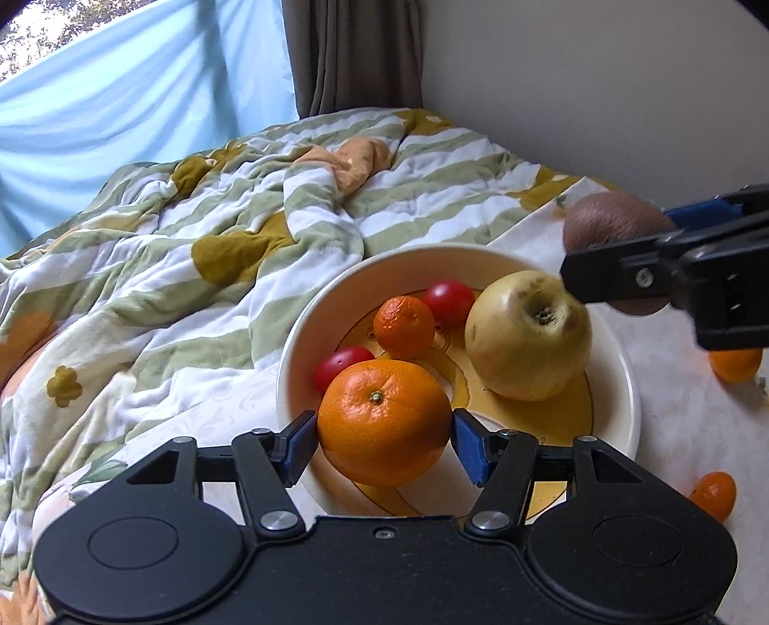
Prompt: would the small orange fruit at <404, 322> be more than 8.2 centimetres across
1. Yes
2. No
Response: 2. No

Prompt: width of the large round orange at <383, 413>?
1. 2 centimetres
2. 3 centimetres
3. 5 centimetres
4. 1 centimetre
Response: 3. 5 centimetres

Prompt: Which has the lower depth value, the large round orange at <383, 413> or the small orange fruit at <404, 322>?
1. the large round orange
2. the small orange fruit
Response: 1. the large round orange

